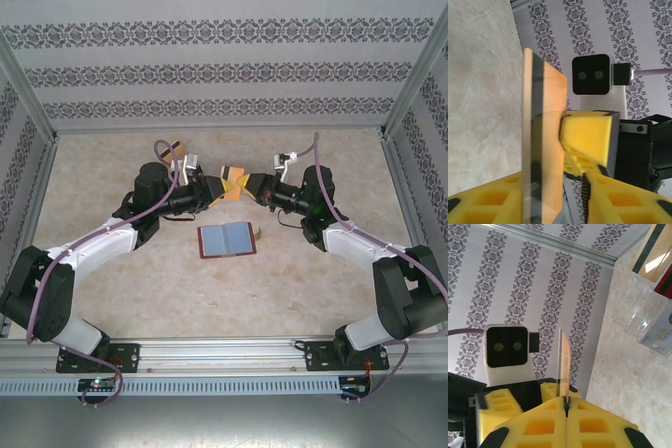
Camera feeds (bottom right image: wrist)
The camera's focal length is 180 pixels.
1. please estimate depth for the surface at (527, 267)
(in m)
0.740
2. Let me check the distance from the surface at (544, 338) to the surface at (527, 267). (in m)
0.292
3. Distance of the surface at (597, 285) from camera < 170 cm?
yes
